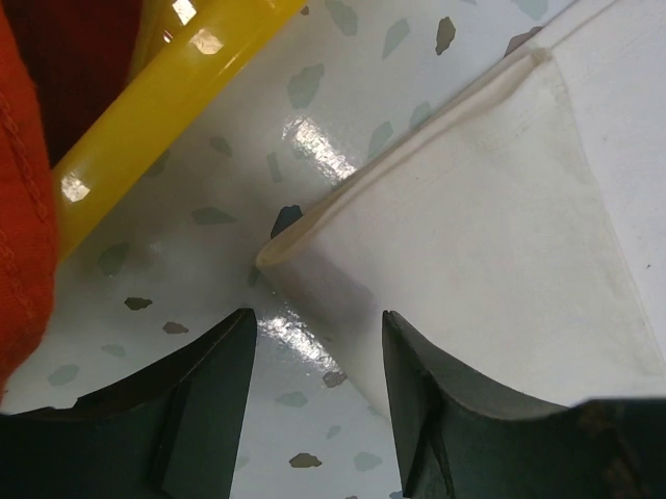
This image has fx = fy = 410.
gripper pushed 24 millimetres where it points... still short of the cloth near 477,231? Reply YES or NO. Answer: YES
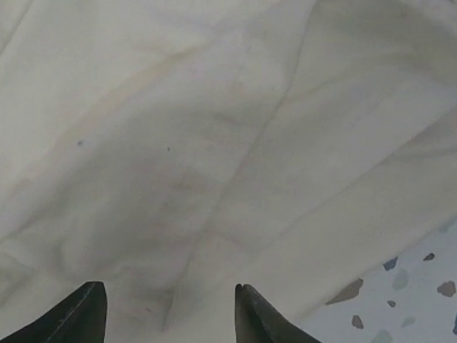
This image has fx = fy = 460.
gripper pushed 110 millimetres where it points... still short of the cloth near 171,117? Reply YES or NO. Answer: NO
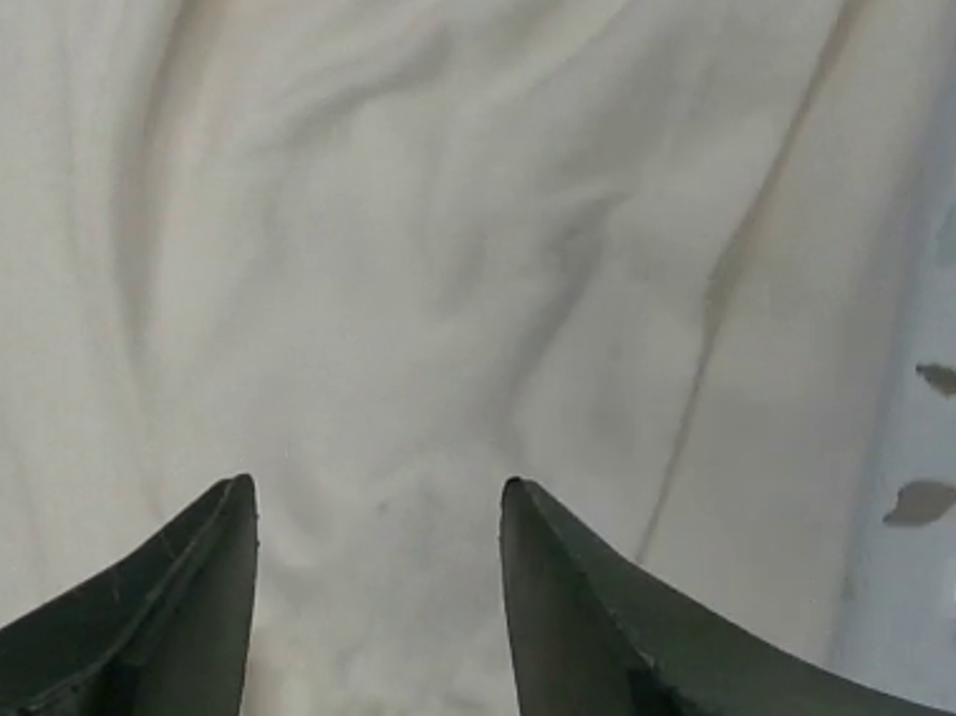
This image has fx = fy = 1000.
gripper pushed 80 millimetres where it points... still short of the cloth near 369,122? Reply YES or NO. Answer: YES
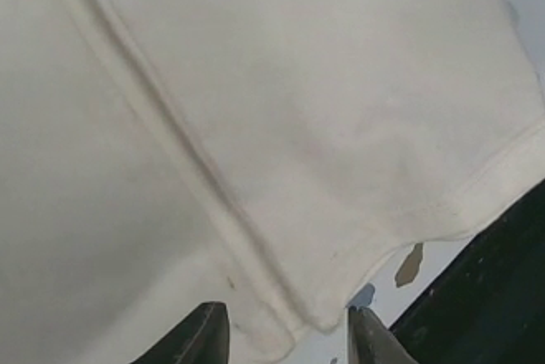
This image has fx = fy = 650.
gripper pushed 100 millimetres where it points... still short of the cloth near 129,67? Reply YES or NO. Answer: NO
